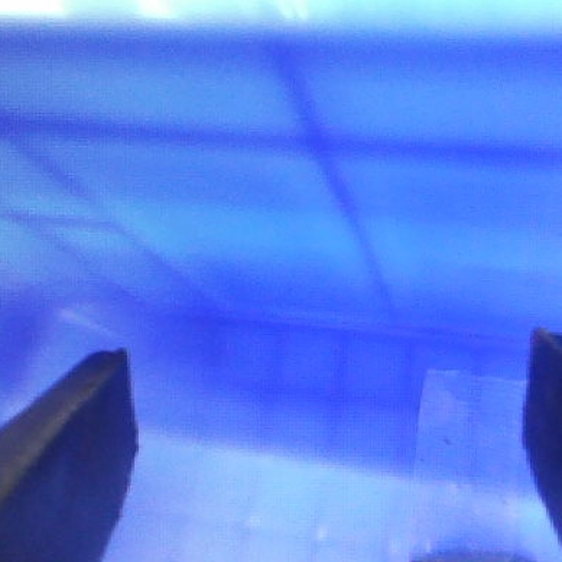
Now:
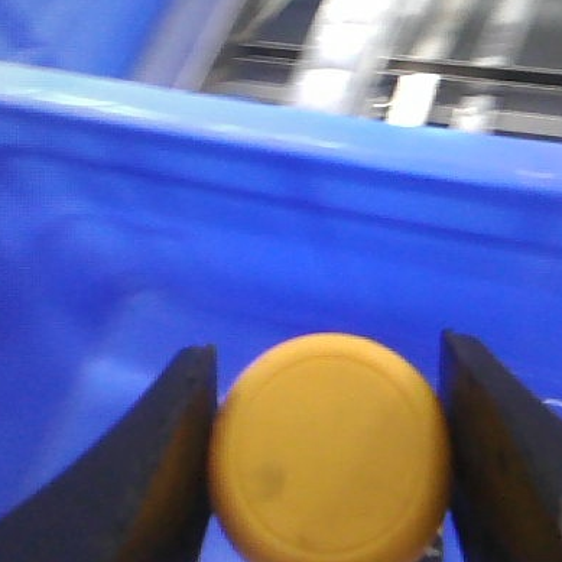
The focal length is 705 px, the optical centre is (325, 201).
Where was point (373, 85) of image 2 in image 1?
hidden
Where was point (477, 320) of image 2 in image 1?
out of view
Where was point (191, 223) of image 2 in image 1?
[114, 198]
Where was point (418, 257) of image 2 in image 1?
[498, 208]
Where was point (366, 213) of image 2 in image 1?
[416, 138]
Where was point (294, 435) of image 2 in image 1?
out of view
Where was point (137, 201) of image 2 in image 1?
[22, 173]
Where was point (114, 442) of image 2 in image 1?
on the gripper
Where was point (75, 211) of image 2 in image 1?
out of view
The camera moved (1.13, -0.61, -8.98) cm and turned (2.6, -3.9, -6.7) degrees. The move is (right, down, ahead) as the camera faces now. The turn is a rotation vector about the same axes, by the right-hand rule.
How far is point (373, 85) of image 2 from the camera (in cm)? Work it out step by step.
In image 1: hidden, so can't triangulate
Depth by eye ~ 40.4 cm
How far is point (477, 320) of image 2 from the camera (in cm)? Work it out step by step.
In image 1: out of view, so can't triangulate
Depth by eye ~ 24.9 cm
